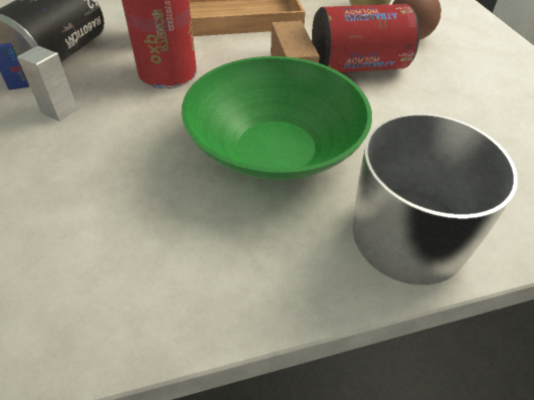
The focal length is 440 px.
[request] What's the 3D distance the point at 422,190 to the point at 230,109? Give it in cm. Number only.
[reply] 20.1
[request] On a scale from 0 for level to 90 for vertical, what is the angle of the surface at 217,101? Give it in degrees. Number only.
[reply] 48
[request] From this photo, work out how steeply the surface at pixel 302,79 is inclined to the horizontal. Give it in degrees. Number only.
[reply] 53
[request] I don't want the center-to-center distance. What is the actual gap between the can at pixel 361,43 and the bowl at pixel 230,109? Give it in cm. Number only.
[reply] 4.1
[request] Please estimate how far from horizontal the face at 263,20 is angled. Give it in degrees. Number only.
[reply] 90
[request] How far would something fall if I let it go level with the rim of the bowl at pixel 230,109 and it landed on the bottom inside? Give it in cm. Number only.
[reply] 4.8
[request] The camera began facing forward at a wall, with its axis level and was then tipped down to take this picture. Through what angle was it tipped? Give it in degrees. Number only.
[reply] 49
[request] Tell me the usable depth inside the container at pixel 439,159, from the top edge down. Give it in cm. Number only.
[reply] 8.0
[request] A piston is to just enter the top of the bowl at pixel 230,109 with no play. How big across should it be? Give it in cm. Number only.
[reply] 16.2
